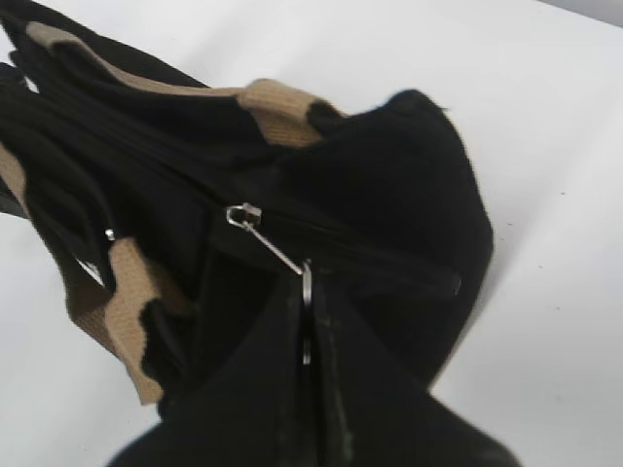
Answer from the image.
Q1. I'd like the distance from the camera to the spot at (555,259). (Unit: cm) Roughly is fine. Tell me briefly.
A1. Measured from the camera, the spot at (555,259) is 27 cm away.

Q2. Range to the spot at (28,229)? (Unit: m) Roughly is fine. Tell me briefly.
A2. The camera is separated from the spot at (28,229) by 0.43 m.

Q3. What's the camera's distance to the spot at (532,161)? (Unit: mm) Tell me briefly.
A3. The estimated depth of the spot at (532,161) from the camera is 297 mm.

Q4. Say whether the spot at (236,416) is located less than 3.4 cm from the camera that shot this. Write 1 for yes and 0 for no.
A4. 0

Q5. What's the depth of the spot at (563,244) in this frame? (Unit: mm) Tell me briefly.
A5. The spot at (563,244) appears at a camera distance of 272 mm.

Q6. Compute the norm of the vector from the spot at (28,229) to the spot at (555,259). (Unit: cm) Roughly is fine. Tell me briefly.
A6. The spot at (28,229) and the spot at (555,259) are 43 cm apart.

